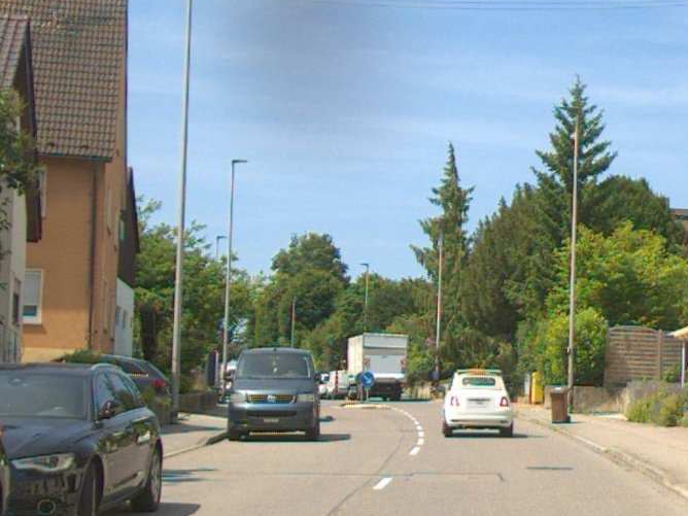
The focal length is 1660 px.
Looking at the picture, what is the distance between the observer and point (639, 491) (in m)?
20.5

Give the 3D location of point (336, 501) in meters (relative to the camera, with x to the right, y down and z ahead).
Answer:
(-0.09, 2.65, 19.17)

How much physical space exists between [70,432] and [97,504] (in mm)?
753

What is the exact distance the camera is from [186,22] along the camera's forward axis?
136 ft

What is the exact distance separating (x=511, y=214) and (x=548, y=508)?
189ft

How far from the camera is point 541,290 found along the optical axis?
70.8 metres

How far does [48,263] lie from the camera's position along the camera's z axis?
4844cm

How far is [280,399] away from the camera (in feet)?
117

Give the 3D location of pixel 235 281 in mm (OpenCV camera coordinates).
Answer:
(-4783, 1026, 76578)

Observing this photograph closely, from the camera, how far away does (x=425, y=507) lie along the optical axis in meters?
18.3

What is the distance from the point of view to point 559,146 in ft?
235

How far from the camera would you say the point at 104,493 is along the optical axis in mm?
15061

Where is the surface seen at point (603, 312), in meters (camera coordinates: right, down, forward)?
(9.53, 1.88, 61.06)

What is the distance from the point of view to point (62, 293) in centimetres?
4840
